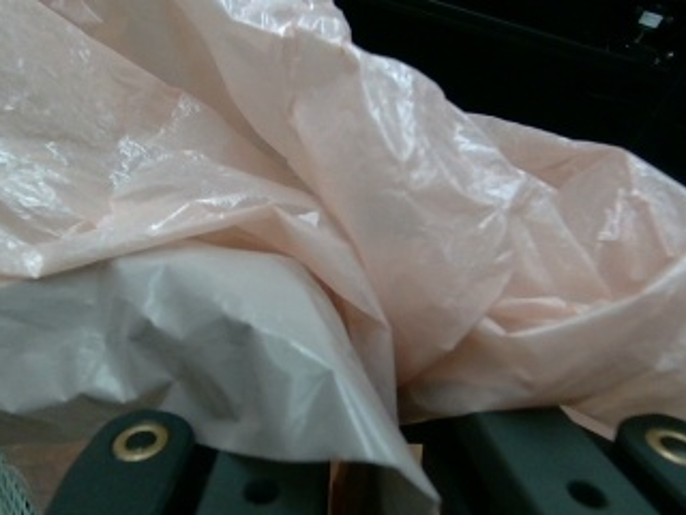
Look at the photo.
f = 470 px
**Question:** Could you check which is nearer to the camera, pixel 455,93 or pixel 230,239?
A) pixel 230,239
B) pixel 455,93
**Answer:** A)

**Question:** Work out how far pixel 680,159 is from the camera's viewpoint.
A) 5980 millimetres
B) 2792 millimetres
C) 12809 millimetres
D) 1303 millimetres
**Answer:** D)

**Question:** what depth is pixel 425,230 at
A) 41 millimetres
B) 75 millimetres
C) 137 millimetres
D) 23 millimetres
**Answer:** B)

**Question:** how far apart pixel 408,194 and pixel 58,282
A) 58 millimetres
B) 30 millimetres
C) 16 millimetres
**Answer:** A)

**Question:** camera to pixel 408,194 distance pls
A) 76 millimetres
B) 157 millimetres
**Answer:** A)

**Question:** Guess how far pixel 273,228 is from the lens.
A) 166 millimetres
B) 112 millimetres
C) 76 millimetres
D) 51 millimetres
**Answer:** C)

